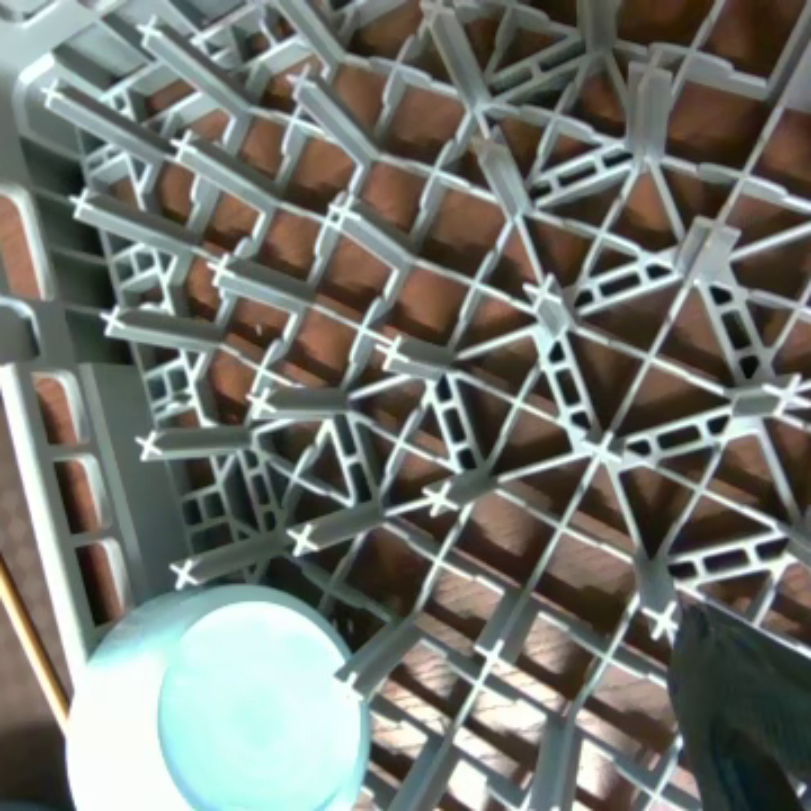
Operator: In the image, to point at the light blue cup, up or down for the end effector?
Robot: Down.
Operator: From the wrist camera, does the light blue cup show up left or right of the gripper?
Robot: Left.
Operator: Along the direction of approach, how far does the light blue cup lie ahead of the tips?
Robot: 115mm.
